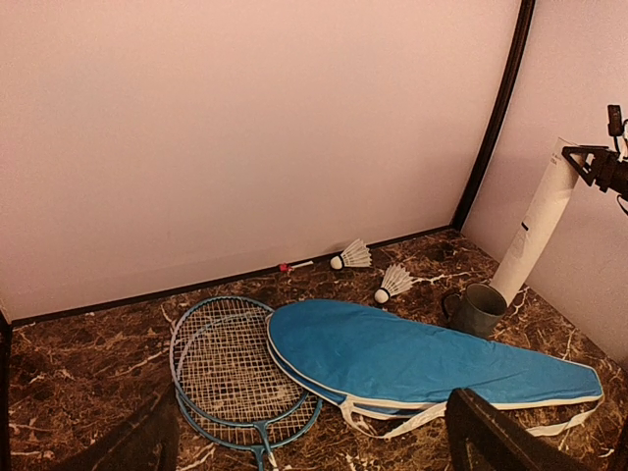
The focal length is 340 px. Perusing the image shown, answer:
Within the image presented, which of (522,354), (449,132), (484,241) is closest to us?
(522,354)

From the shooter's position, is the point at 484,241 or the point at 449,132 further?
the point at 484,241

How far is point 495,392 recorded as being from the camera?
43.9 centimetres

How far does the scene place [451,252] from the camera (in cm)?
83.2

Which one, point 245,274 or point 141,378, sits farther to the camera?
point 245,274

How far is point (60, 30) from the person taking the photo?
28.3 centimetres

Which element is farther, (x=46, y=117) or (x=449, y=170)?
(x=449, y=170)

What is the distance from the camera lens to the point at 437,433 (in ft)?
1.325

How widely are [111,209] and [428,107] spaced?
0.658 m

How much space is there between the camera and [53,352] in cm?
39.5

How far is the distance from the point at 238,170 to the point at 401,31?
0.401m

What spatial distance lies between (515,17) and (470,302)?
77.8cm

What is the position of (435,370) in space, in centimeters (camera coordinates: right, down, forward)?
(19.8, 20.3, 46.1)

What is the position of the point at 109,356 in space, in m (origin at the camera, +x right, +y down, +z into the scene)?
(-0.292, 0.178, 0.421)

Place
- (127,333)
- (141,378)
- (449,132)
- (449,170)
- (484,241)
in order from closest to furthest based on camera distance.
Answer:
(141,378)
(127,333)
(449,132)
(449,170)
(484,241)

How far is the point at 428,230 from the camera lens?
0.948m

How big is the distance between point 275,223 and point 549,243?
2.414 feet

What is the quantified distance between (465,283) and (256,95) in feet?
1.996

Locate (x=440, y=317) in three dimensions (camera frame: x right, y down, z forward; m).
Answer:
(0.265, 0.158, 0.617)

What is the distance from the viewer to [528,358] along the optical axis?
1.652 ft

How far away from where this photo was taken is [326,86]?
53.1 cm

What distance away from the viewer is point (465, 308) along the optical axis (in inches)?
21.22

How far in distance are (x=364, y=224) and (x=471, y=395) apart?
70.5 cm
